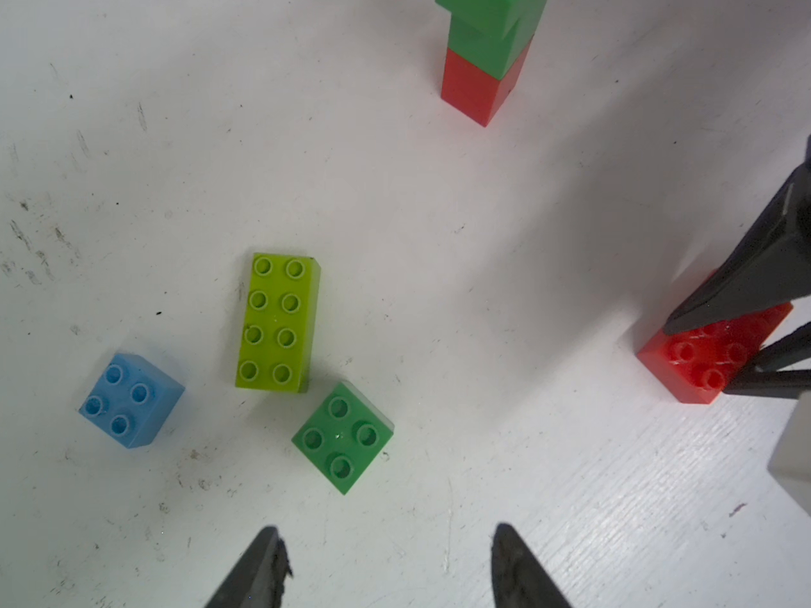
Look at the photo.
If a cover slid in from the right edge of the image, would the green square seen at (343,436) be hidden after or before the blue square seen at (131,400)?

before

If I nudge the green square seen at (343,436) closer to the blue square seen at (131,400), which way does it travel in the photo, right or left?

left

